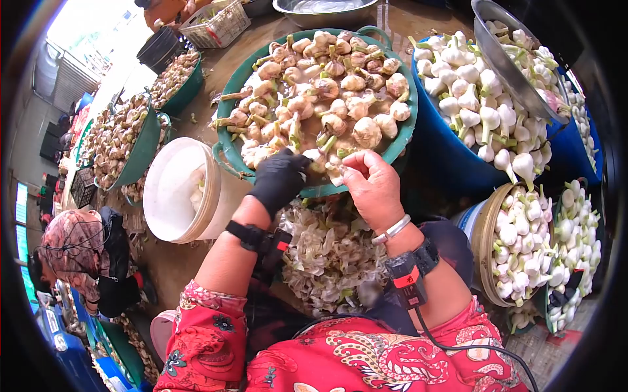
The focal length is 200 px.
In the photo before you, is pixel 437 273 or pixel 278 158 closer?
pixel 437 273

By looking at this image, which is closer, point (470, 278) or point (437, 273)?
point (437, 273)

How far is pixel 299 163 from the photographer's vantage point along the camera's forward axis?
13.65 inches

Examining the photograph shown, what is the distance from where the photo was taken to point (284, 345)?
20.6 cm

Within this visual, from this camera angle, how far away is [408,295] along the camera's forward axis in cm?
17.9

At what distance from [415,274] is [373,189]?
11.0cm

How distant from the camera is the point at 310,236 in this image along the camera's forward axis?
0.634 metres

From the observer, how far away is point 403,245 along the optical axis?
0.217 metres

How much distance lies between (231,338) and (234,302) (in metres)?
0.057

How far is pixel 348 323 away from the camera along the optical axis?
1.004 ft

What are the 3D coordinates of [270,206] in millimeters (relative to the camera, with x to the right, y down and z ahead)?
(-63, 27, 299)

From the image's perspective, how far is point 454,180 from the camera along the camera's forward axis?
21.40 inches

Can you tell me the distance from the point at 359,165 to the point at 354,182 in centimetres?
4.2

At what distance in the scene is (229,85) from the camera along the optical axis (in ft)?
1.681

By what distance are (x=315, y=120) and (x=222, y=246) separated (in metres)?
0.349

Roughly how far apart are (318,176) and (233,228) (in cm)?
21.3

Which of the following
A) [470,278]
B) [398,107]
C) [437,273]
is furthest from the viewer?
[398,107]

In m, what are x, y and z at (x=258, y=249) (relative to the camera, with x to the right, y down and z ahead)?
(-0.083, 0.092, 0.289)

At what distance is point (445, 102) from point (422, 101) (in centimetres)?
7.0

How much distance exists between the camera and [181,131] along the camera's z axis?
39.89 inches

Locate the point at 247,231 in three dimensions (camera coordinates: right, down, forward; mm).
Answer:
(-93, 61, 271)

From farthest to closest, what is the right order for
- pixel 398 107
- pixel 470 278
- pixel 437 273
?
pixel 398 107, pixel 470 278, pixel 437 273
